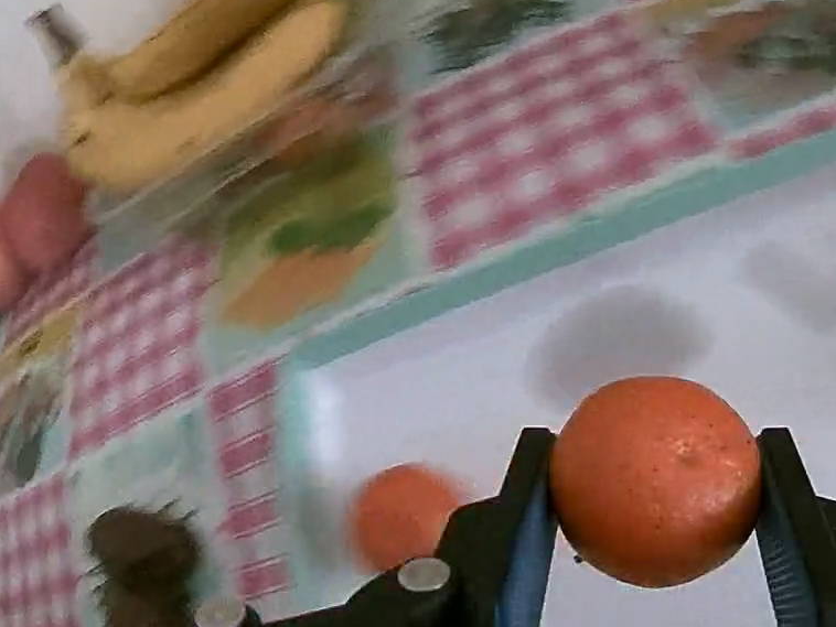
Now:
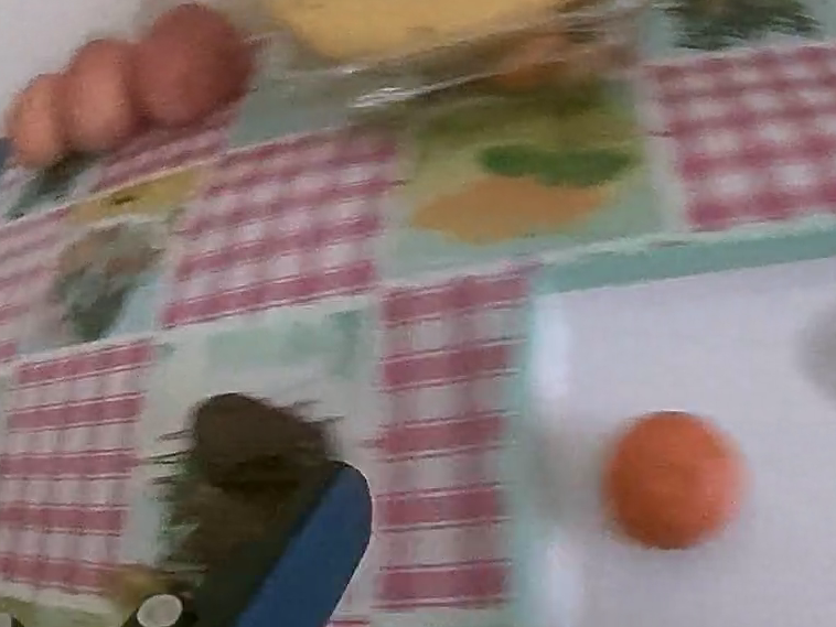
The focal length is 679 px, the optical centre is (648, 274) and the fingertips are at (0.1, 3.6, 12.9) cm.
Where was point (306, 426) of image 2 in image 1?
[172, 524]
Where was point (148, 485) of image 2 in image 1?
[89, 596]
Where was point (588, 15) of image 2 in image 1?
[320, 83]
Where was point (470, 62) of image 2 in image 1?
[246, 152]
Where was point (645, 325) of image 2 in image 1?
[401, 376]
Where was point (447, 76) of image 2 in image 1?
[232, 170]
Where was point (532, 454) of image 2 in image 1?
[298, 527]
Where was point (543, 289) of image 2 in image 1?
[300, 369]
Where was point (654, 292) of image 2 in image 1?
[402, 343]
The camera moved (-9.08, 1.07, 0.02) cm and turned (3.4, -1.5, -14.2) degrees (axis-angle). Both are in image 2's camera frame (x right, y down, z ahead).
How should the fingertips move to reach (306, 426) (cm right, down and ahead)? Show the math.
Match in image 1: (172, 524)
Lens distortion: too large to triangulate
Estimated depth ≈ 20.6 cm
Right of the camera ≈ -11.7 cm
Down from the camera ≈ 5.2 cm
From the fingertips = (right, down, depth) - fingertips = (-11.7, 5.2, 20.6) - (0.1, 3.6, 12.9) = (-11.8, 1.6, 7.7) cm
Is that point where the fingertips would close? no
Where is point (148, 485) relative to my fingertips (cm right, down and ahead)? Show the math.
Match in image 1: (89, 596)
Lens distortion: too large to triangulate
Estimated depth ≈ 21.2 cm
Right of the camera ≈ -20.5 cm
Down from the camera ≈ 8.6 cm
From the fingertips = (right, down, depth) - fingertips = (-20.5, 8.6, 21.2) - (0.1, 3.6, 12.9) = (-20.6, 5.0, 8.3) cm
Is that point where the fingertips would close? no
